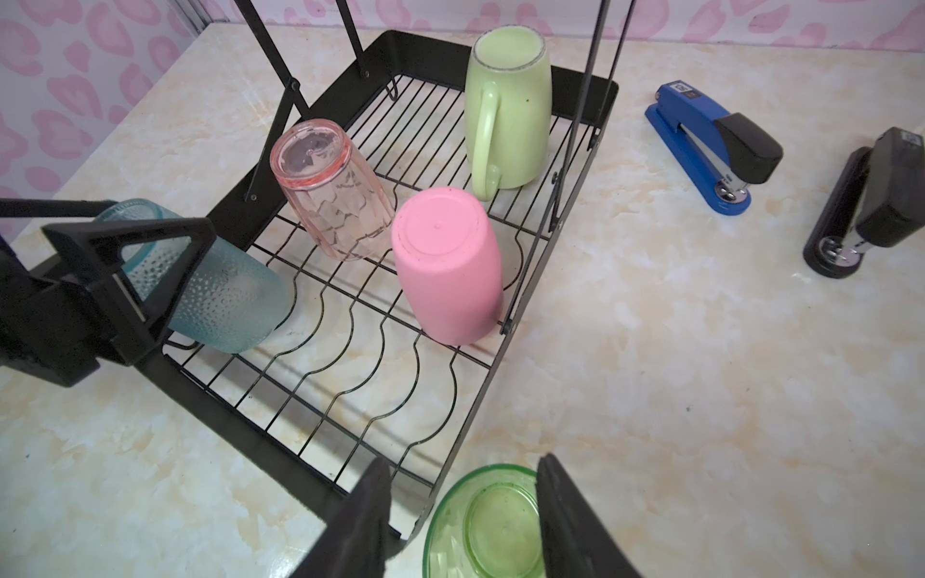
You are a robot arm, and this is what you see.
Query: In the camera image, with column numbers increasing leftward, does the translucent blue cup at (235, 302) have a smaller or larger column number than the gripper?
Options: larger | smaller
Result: larger
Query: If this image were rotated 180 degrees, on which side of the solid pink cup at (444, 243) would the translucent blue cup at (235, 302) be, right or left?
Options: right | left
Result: right
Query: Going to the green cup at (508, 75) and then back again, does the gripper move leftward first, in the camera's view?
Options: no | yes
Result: no
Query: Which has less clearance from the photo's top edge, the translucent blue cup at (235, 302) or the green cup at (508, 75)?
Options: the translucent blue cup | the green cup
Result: the green cup
